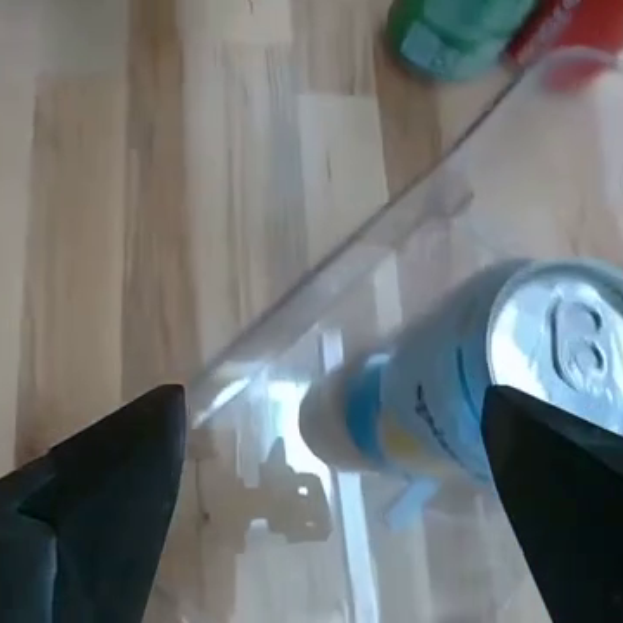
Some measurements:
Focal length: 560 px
### Does the extended centerline of the gripper come within 0.05 m of the green can at pixel (450,35)? Answer yes or no.
no

### How far do I shift left or right to line up with the red can at pixel (596,25) (m)? No need to be exact. Use a full sentence.
The arm's lateral step to align the jaws with the red can at pixel (596,25) is 0.14 m to the right.

### For this frame, decide whether the end effector is aligned with the silver-blue can at pixel (551,327) to within 0.04 m. Answer yes or no.
no

### Check the wrist cam and decide if the hand goes up or down to aim at the red can at pixel (596,25). Use a full sentence.
Aiming the end effector at the red can at pixel (596,25) requires, in the camera image, a move up.

### How far in the gripper's pointing direction does the red can at pixel (596,25) lie beyond the fingertips (m)? No need to be exact. Use a full sentence.
Along the gripper's pointing direction, the red can at pixel (596,25) lies ahead of the fingertips by 0.20 m.

### Give me the range from the camera to the silver-blue can at pixel (551,327). Answer in m. No need to be exact. Use a full sentence.
As far as I can tell, the silver-blue can at pixel (551,327) is 0.14 m from the camera.

